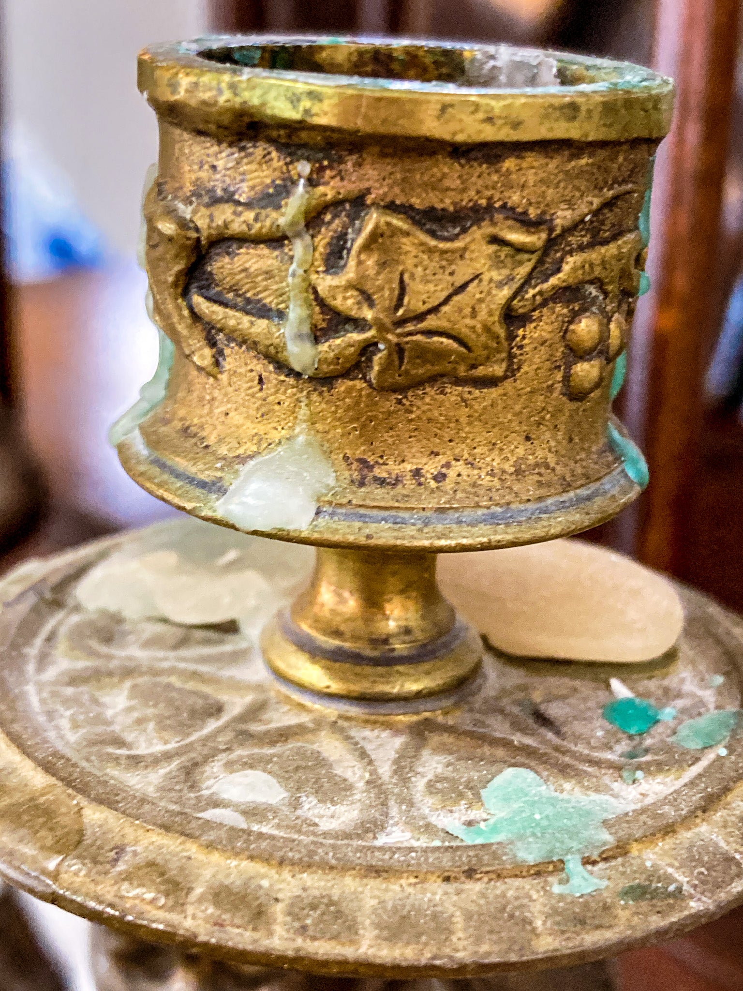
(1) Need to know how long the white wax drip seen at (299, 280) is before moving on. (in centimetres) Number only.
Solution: 1.2
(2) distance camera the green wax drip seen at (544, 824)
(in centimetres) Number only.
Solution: 9.6
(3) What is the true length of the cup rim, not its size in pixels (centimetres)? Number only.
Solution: 2.8
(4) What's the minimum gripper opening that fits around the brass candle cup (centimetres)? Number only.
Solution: 2.7
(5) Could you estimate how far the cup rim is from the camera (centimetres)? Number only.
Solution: 8.5
